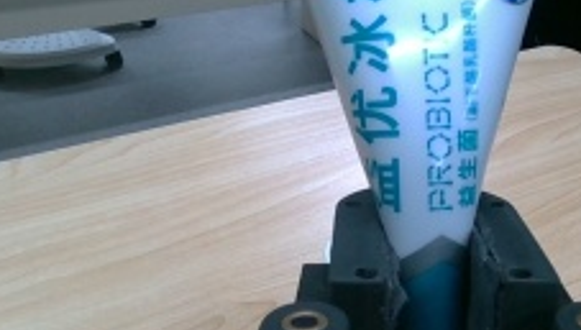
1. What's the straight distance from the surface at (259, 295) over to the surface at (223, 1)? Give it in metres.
1.22
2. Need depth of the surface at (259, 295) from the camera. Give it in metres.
0.28
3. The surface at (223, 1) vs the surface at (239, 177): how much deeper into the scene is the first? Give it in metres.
1.04
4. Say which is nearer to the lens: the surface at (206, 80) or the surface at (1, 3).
surface at (1, 3)
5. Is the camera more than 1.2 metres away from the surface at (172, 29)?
yes
